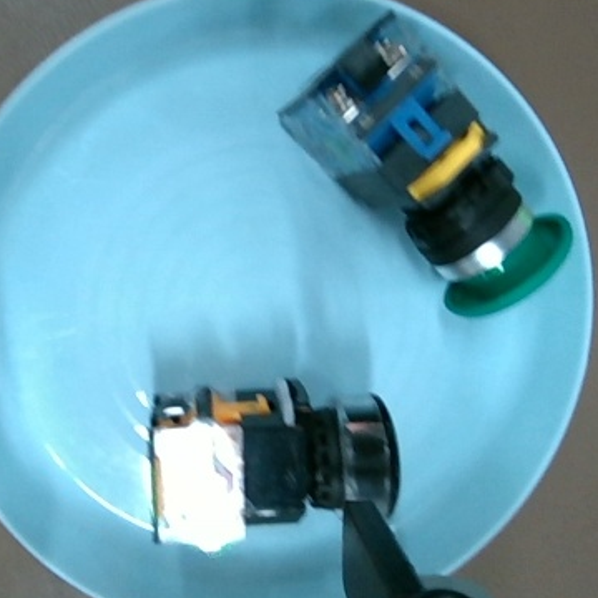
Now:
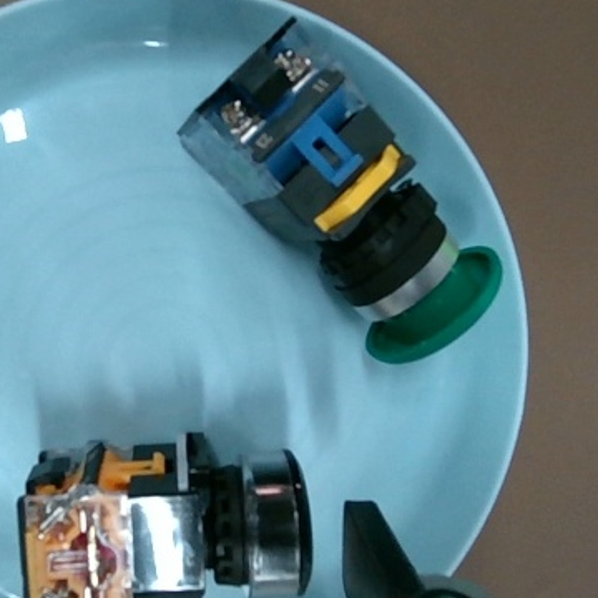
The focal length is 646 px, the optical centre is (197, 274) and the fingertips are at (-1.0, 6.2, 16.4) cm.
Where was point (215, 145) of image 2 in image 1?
[317, 123]
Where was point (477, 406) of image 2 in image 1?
[543, 359]
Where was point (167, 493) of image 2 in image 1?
[273, 428]
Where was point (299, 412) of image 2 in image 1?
[382, 361]
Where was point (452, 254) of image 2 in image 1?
[527, 221]
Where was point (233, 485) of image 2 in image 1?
[329, 423]
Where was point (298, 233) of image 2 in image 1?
[389, 202]
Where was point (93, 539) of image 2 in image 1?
[211, 465]
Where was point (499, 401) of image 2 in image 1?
[564, 355]
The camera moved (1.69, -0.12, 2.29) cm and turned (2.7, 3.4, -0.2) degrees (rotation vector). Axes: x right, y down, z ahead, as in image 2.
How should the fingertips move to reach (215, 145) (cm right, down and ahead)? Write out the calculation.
In image 1: (317, 123)
Lens distortion: small
Without the rotation = (317, 123) rotated by (-2.7, -3.4, 0.2) degrees = (277, 156)
Parallax in x = 277 - 215 = 62 px
Pixels from centre = 277 - 197 = 80 px
Depth = (focal length · move right - pixels from centre · move ahead) / parallax = (646 · 1.69 - 80 · 2.29) / 62 = (1091.74 - 183.2) / 62 = 908.54 / 62 = 14.7 cm
Right of the camera = (x - centre x) · depth / focal length = (215 - 197) · 14.7 / 646 = 0.4 cm
Down from the camera = (y - centre y) · depth / focal length = (145 - 274) · 14.7 / 646 = -2.9 cm
From the fingertips = (right, down, depth) - fingertips = (0.4, -2.9, 14.7) - (-1.0, 6.2, 16.4) = (1.4, -9.1, -1.7) cm
Between the fingers? no
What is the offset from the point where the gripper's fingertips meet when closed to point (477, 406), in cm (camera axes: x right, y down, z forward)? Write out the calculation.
In image 1: (543, 359)
Lens distortion: small, but the shift is too small to rely on once the turn is undone
Depth ≈ 17.4 cm
Right of the camera = (x - centre x) · depth / focal length = (477 - 197) · 17.4 / 646 = 7.5 cm
Down from the camera = (y - centre y) · depth / focal length = (406 - 274) · 17.4 / 646 = 3.6 cm
From the fingertips = (right, down, depth) - fingertips = (7.5, 3.6, 17.4) - (-1.0, 6.2, 16.4) = (8.5, -2.6, 1.0) cm
Between the fingers? no
